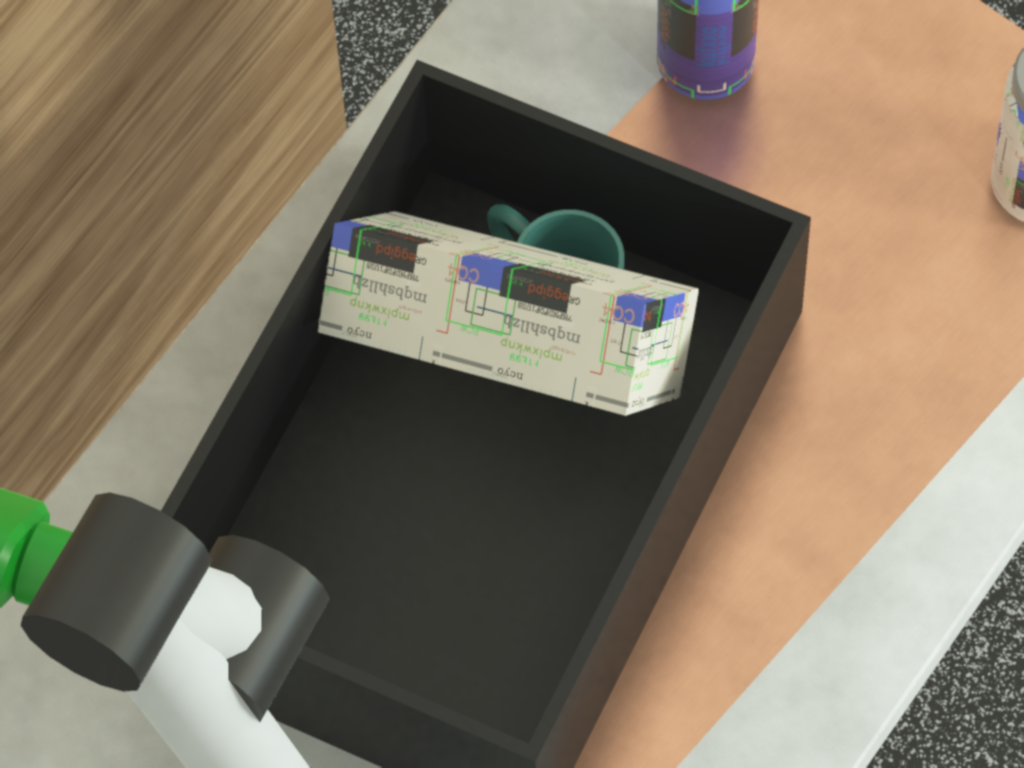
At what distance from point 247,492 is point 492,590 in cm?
16.1

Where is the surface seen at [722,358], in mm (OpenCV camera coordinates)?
(129, -16, 2432)

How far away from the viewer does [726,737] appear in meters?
2.32

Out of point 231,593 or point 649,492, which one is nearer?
point 231,593

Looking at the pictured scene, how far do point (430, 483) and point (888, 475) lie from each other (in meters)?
0.28

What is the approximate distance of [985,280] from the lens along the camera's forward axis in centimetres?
245.6

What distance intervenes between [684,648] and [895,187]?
342 mm

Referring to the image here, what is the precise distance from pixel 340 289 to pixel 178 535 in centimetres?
45.6

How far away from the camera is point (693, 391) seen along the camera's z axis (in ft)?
7.95

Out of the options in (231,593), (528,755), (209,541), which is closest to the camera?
(231,593)

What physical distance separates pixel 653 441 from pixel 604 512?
0.184 ft

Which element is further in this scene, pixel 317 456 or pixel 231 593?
pixel 317 456

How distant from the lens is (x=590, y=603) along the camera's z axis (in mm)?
2360

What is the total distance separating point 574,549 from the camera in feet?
7.79

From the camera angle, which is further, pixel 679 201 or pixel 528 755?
pixel 679 201

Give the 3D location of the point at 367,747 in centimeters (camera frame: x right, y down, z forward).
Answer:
(-8.4, 21.1, 230.0)

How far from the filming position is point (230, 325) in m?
2.45

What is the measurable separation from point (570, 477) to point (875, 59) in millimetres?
355

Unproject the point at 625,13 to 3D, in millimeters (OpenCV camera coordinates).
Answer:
(73, -239, 2549)

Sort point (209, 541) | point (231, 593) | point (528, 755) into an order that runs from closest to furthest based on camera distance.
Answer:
point (231, 593), point (528, 755), point (209, 541)

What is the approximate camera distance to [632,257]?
97.04 inches

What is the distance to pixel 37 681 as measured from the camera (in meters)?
2.35

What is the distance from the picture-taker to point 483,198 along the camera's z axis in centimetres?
248.6
